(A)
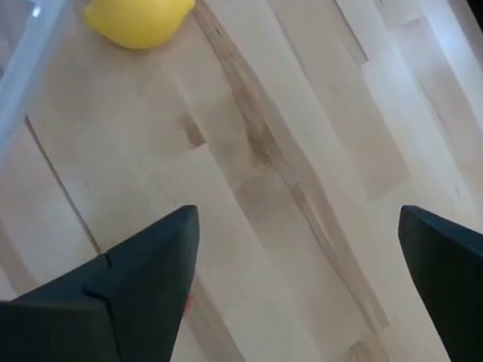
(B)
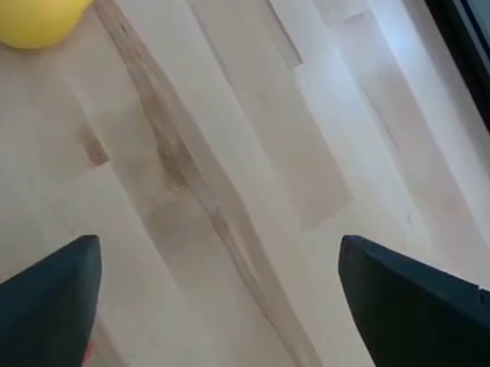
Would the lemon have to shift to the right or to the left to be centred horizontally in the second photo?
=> Right
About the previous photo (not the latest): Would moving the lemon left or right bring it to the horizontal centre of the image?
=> Right
